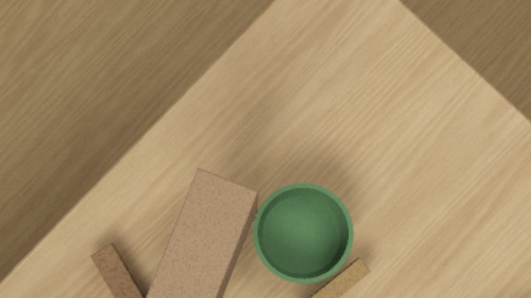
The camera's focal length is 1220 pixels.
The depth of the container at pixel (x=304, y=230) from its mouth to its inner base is 38 mm.
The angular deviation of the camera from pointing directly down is 6 deg.
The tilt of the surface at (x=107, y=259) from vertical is 89 deg.
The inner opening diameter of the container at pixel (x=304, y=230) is 74 mm.
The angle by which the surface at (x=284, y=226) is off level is 0 deg.
